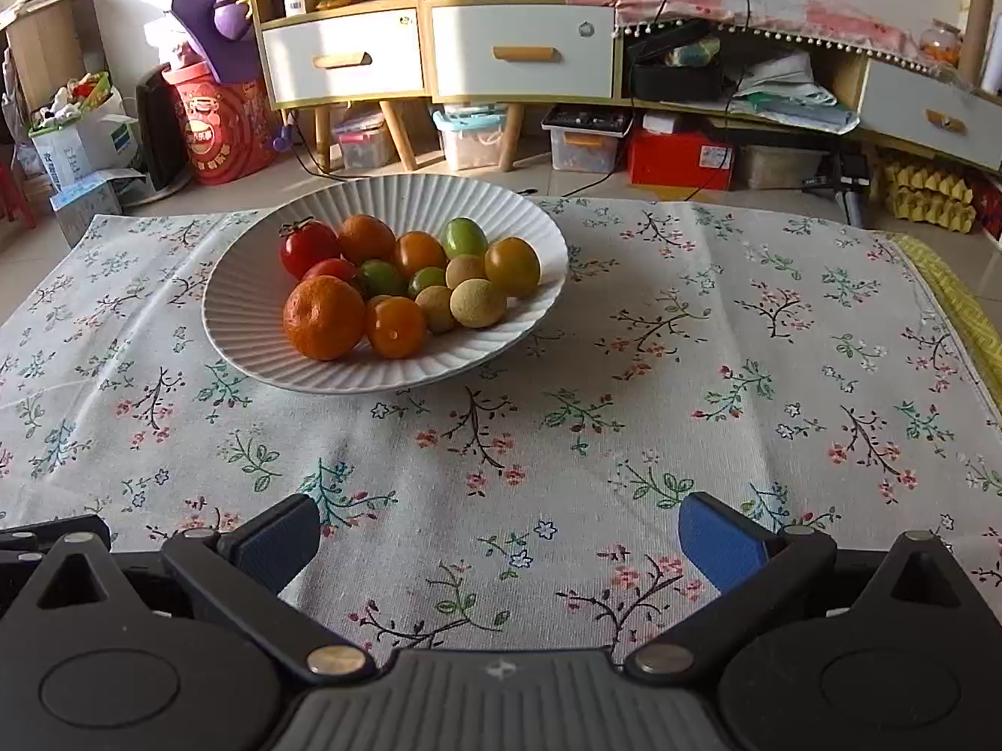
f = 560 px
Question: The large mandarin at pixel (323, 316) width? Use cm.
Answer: Something like 4 centimetres.

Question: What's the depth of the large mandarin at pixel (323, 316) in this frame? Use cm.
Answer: 25 centimetres from the camera.

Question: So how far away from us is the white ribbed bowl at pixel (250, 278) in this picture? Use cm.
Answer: 30 centimetres or so.

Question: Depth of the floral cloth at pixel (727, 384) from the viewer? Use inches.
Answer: It's roughly 10 inches from the lens.

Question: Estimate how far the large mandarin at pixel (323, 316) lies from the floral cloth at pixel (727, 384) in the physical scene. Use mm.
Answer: About 200 millimetres.

